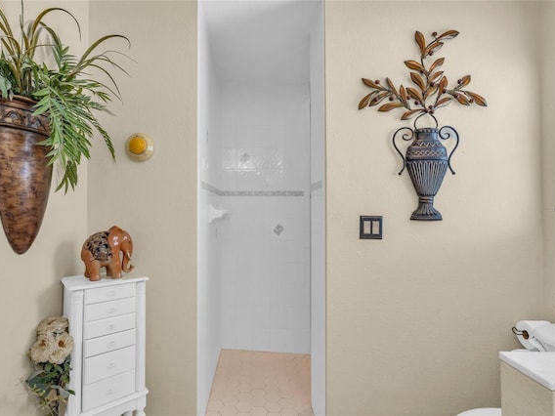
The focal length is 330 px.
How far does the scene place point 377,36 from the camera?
1.77 meters

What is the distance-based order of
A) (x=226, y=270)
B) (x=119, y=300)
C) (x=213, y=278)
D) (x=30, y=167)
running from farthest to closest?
(x=226, y=270) > (x=213, y=278) > (x=119, y=300) > (x=30, y=167)

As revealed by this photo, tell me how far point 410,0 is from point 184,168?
152 cm

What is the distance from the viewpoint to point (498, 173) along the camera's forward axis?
176 cm

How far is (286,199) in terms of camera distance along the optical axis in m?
2.98

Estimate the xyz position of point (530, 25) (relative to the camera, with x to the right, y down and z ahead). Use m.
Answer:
(1.34, -0.97, 1.76)

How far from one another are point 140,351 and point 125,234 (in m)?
0.57

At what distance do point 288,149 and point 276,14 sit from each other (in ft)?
4.00

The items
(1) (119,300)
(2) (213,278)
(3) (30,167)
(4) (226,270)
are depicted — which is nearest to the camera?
(3) (30,167)

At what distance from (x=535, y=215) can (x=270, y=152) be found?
6.50 ft

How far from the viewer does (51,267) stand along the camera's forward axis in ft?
5.06

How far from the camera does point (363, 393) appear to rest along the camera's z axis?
1.73 meters

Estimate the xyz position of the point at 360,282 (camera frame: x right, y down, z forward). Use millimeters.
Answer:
(440, 400, 1752)

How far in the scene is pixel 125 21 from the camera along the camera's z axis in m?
1.75

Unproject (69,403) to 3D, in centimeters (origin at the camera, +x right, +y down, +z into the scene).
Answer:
(-91, 86, 140)

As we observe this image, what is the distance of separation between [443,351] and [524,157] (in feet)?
3.65

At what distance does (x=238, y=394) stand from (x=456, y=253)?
168cm

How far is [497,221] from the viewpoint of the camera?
176 cm

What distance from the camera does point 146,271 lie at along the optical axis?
173cm

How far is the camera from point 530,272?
1.74 m

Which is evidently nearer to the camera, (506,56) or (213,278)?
(506,56)

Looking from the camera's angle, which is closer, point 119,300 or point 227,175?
point 119,300

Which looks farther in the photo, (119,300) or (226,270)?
(226,270)
